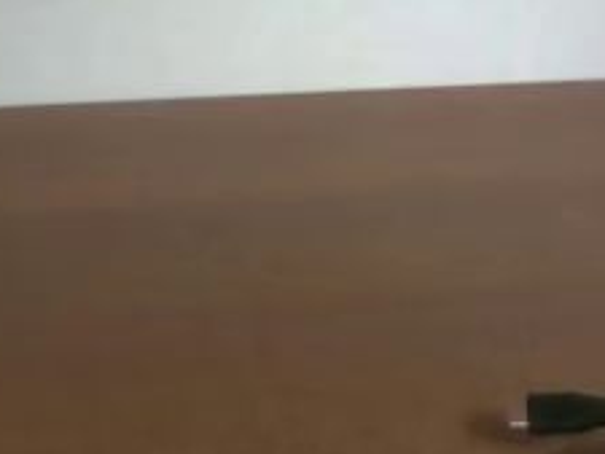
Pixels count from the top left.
point-to-point distance point (305, 245)–point (98, 439) (centimeters) = 18
point (340, 138)/point (305, 245) closer to camera = point (305, 245)
camera depth of point (98, 439) (centimeters) = 33
point (20, 428) z distance from camera (centimeters) = 33
point (401, 369)-to-point (310, 159) depth gap (centimeters) = 17
